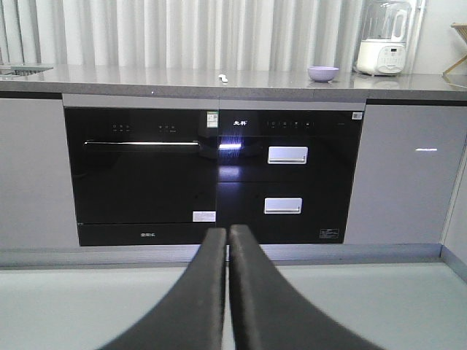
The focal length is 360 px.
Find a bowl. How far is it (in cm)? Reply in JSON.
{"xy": [319, 73], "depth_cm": 152.0}
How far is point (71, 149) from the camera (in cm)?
141.1
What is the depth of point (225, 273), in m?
0.104
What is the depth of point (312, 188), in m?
1.558
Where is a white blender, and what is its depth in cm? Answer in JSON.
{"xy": [381, 52], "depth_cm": 177.9}
